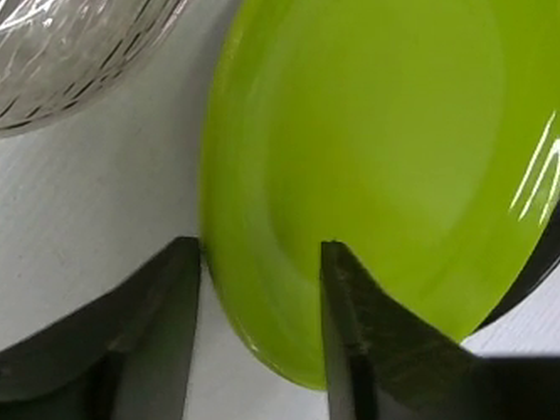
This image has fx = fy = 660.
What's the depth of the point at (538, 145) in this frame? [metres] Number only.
0.212
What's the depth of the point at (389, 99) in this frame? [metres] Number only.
0.194
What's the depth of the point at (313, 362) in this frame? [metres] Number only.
0.193
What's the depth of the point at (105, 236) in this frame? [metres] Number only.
0.190
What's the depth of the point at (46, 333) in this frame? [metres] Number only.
0.095
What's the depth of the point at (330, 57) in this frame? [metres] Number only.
0.181
